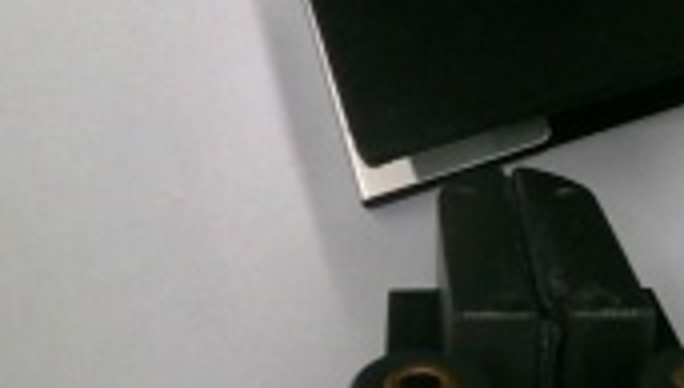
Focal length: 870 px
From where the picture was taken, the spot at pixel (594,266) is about 0.080 metres away.
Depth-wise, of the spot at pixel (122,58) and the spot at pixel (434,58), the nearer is the spot at pixel (434,58).
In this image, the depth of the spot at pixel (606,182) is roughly 0.126 metres.
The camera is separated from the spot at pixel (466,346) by 0.076 metres.
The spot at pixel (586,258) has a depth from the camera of 0.081 metres.
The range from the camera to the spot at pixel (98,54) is 0.148 metres.
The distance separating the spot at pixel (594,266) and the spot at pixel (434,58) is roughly 0.046 metres.
